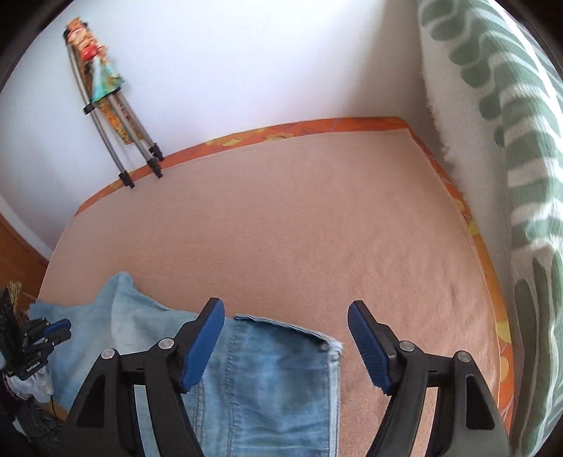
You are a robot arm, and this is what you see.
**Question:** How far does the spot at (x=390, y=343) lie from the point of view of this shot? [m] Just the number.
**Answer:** 0.072

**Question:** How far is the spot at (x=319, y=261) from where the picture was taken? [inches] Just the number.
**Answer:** 8.9

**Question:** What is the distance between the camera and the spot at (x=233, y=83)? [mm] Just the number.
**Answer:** 335

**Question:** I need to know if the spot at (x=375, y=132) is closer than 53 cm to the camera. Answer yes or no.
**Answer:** yes

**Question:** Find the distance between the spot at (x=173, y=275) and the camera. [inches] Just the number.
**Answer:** 9.9

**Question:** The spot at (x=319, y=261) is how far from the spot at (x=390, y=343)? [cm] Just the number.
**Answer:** 15.5

